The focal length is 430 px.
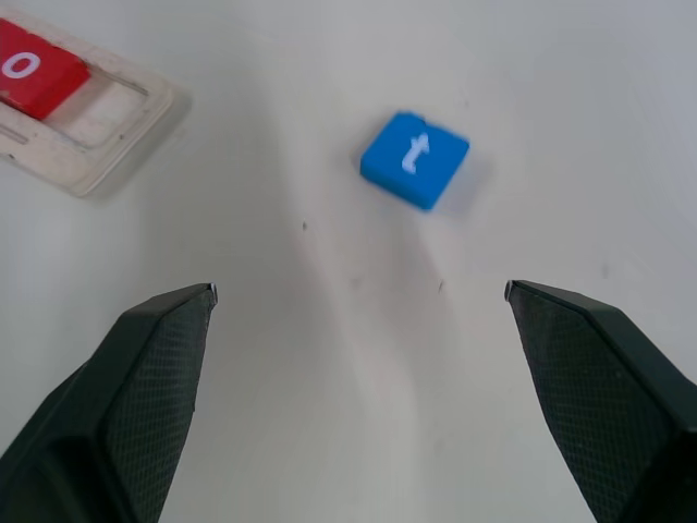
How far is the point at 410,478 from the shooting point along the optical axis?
0.121 meters

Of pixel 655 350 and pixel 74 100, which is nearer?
pixel 655 350

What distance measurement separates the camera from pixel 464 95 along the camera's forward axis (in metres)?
0.178

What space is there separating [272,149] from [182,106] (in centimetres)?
4.6

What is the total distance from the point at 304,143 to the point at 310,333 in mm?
78

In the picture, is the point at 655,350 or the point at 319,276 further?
the point at 319,276

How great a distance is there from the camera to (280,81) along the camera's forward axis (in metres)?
0.186

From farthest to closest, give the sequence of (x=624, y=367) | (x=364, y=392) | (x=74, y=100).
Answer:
1. (x=74, y=100)
2. (x=364, y=392)
3. (x=624, y=367)

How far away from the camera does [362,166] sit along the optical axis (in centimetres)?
15.6

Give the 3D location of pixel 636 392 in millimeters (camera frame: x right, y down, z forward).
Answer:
(42, 19, 61)

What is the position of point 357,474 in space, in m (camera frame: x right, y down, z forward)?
(0.004, 0.061, 0.122)

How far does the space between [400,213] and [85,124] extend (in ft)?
0.445

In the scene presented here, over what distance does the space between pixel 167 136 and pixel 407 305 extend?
0.390 ft

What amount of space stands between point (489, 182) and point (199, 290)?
114 millimetres

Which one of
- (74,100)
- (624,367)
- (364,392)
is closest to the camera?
(624,367)

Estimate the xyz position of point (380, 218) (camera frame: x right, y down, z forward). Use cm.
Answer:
(1.4, -1.5, 15.5)

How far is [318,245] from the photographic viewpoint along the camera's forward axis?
0.154m

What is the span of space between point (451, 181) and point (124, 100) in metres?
0.140

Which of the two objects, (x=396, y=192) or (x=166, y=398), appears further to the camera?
(x=396, y=192)

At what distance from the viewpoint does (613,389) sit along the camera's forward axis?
2.57 inches

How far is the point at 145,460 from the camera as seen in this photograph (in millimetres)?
65

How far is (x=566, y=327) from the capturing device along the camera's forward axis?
7.8 cm

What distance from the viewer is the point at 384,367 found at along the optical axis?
13.4cm
